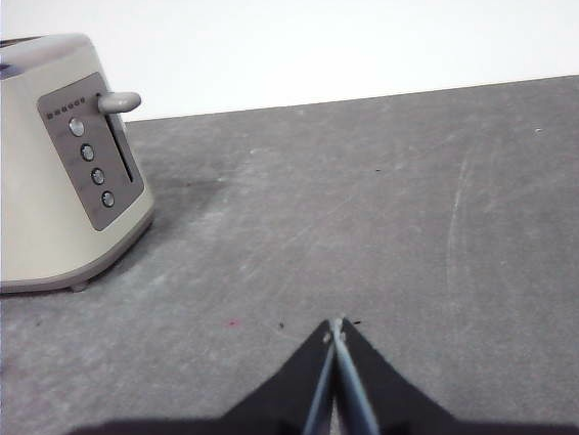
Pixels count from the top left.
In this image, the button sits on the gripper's left.
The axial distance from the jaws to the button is 25.8 centimeters.
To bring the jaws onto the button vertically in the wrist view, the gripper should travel 2.6 centimeters up.
